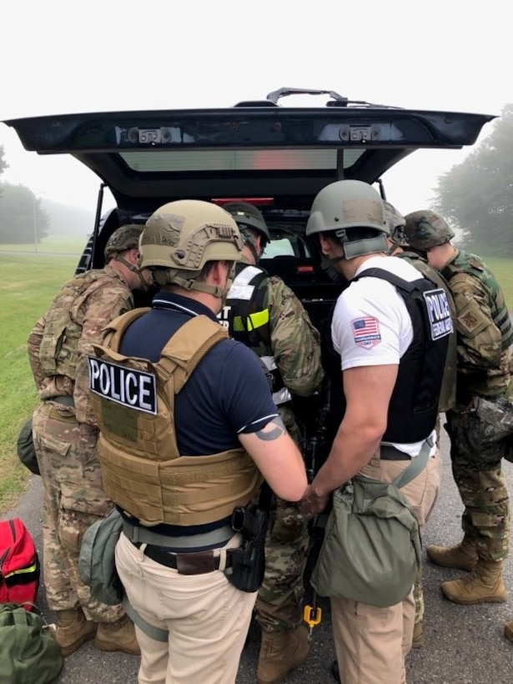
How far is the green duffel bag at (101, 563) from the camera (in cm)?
169.8
